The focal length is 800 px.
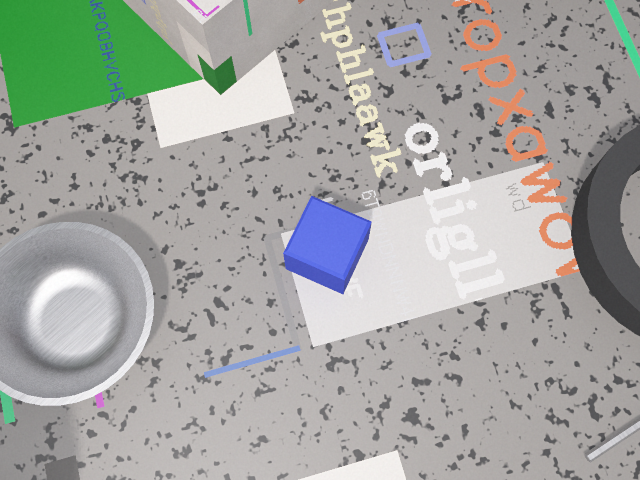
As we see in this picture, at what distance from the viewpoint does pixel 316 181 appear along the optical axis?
0.377 meters

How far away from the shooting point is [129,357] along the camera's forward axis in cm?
32.7

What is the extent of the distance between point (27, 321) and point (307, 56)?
7.14 inches

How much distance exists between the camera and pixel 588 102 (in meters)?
0.389

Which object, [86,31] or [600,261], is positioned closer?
[600,261]

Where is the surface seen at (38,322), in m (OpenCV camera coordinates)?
(-0.124, 0.036, 0.353)

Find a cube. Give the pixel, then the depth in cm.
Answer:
(327, 244), 33.8 cm

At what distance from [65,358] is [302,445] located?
10.9 cm

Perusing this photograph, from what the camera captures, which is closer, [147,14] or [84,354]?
[84,354]

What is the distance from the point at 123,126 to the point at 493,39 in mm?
187

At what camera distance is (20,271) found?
35.0 centimetres

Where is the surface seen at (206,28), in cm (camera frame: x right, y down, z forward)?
(-4.7, -8.8, 33.5)

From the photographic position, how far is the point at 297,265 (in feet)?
1.138

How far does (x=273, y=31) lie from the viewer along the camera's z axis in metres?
0.382

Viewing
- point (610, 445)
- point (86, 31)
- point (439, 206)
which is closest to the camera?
point (610, 445)

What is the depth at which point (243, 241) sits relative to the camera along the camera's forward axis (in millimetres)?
368

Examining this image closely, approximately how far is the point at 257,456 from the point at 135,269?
95 millimetres

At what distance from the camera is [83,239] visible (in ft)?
1.146
